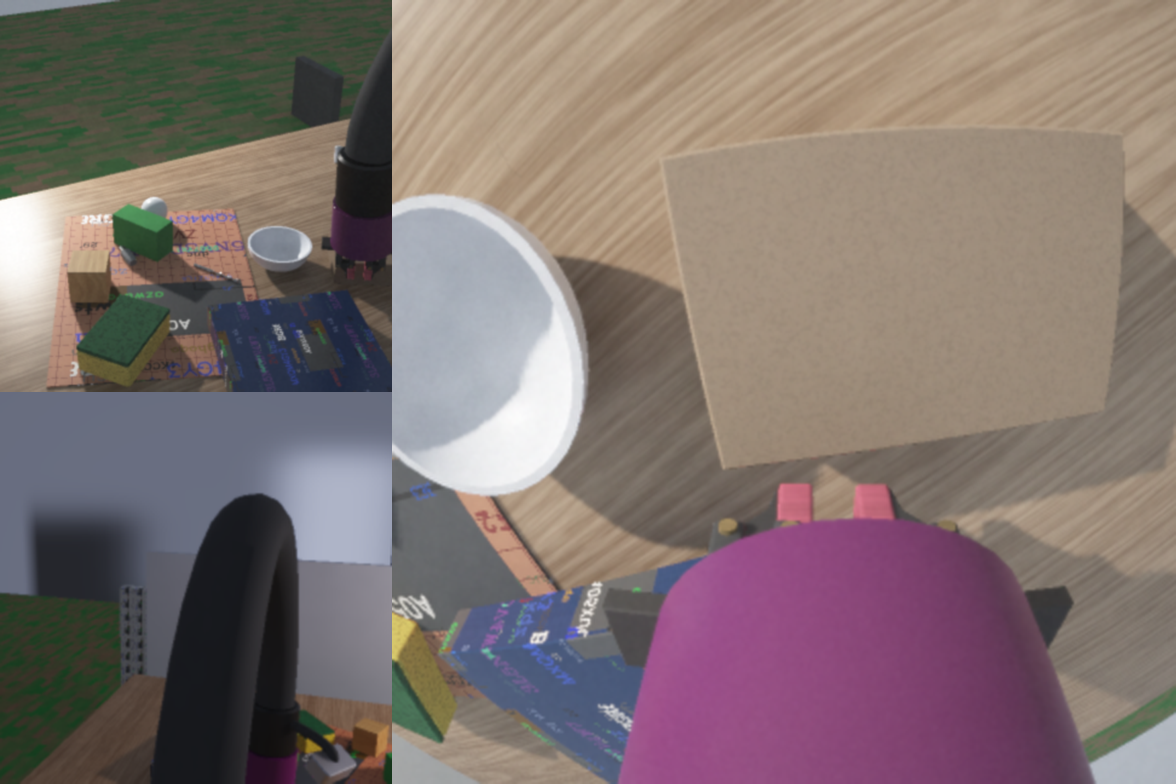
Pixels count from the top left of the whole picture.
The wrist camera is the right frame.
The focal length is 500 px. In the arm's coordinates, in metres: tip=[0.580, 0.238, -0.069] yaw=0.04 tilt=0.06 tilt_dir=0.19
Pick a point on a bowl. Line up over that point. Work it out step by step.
Bowl: pixel (462, 343)
Where the gripper would land: (823, 448)
Offset right in the picture ≈ -0.116 m
Offset up in the picture ≈ 0.041 m
Picture right, in the arm's axes = (cos(yaw), sin(yaw)) = (cos(0.04), sin(0.04)) = (0.999, 0.040)
Picture up, in the arm's axes = (-sin(yaw), cos(yaw)) = (-0.040, 0.999)
Move = offset right × picture right + offset up × picture up = -0.116 × (0.999, 0.040) + 0.041 × (-0.040, 0.999) = (-0.118, 0.036) m
Goal = tip + move = (0.580, 0.238) + (-0.118, 0.036) = (0.462, 0.274) m
Distance to move = √((-0.118)² + 0.036²) = 0.123 m
Lined up before the move (within 0.02 m)? 0.123 ≥ 0.02, so no
